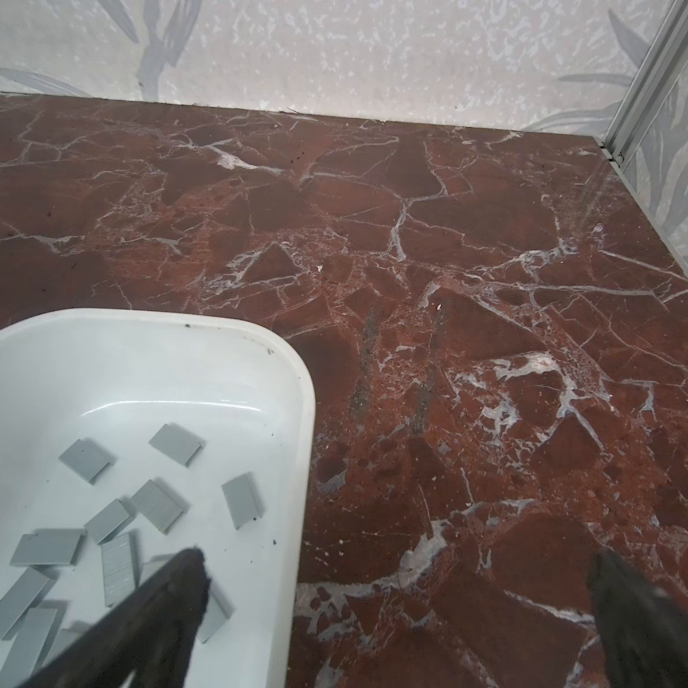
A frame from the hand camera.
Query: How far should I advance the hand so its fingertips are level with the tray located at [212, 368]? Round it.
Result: ~13 cm.
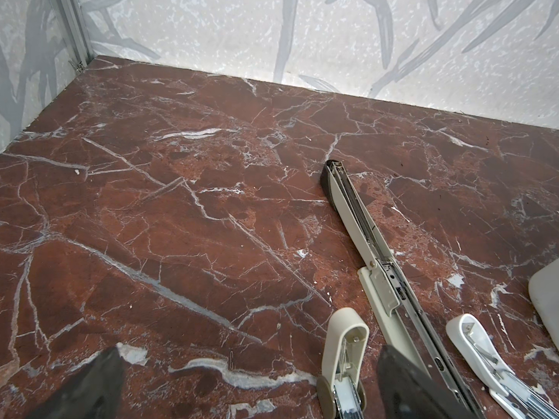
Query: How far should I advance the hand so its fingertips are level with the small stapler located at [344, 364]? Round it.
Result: ~6 cm.
